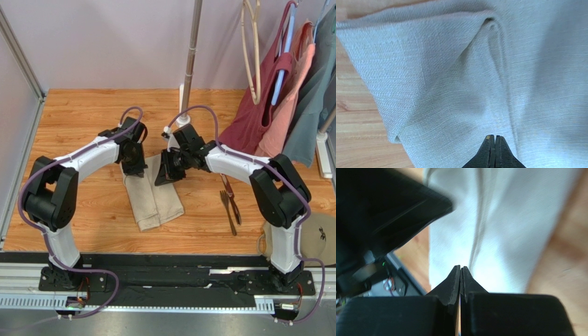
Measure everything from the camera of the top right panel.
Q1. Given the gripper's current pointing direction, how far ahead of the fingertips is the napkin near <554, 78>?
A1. 5.5 cm

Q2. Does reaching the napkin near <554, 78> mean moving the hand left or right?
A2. Right

